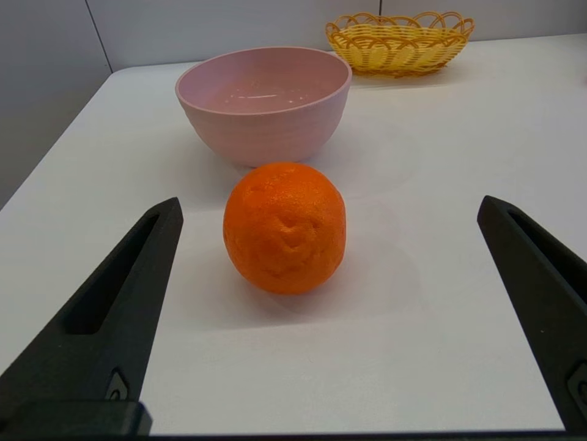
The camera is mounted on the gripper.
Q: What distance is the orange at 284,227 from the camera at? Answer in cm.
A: ~20.8 centimetres
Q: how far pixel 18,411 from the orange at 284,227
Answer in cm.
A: ~15.5 centimetres
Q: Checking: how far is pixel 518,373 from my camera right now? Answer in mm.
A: ~200 millimetres
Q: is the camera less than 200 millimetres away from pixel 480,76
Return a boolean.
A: false
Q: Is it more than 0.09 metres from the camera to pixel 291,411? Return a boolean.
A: true
